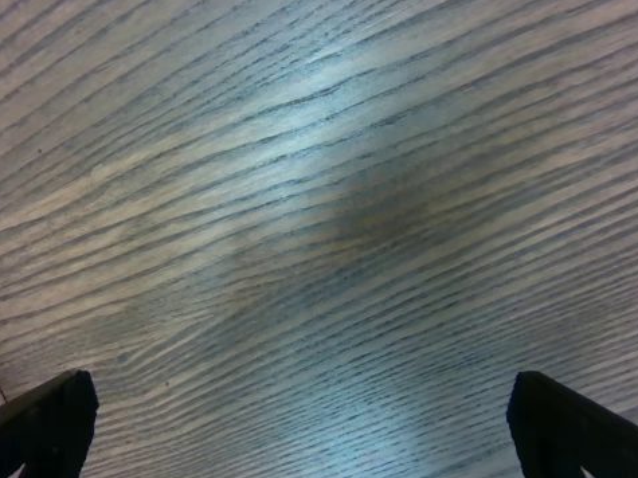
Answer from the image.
The actual distance between the surface at (62, 94) and the surface at (590, 141) is close to 7.6 inches.
The depth of the surface at (10, 110) is 6.5 inches.
Relative to the camera, the surface at (606, 46) sits at a depth of 5.8 inches.
The straight-line distance between the surface at (343, 85) and the surface at (10, 110) is 5.2 inches.
A string stretched from the surface at (102, 117) to the surface at (360, 239) would measure 4.3 inches.
The distance between the lens and the surface at (360, 239) is 6.4 inches.
Seen from the camera, the surface at (590, 141) lies at a depth of 6.0 inches.
